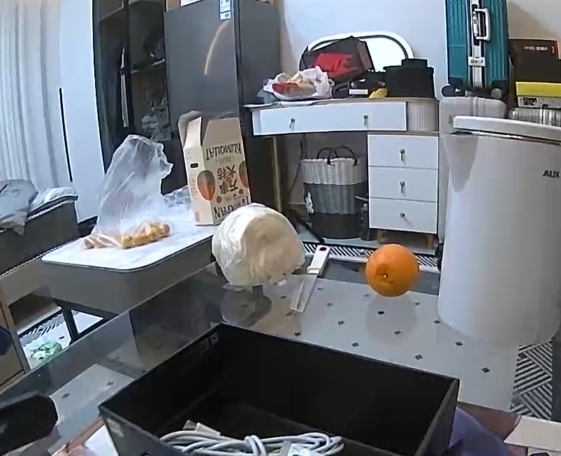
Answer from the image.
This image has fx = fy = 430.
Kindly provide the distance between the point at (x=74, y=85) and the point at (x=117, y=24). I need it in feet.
About 2.0 ft, straight-line.
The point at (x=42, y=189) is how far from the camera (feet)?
Estimated at 10.8 ft.
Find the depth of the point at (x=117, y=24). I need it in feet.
Somewhere near 8.9 ft.
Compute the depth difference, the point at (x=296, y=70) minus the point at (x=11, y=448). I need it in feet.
Close to 8.2 ft.
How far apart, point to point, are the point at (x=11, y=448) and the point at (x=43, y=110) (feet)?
Straight line: 12.5 ft.
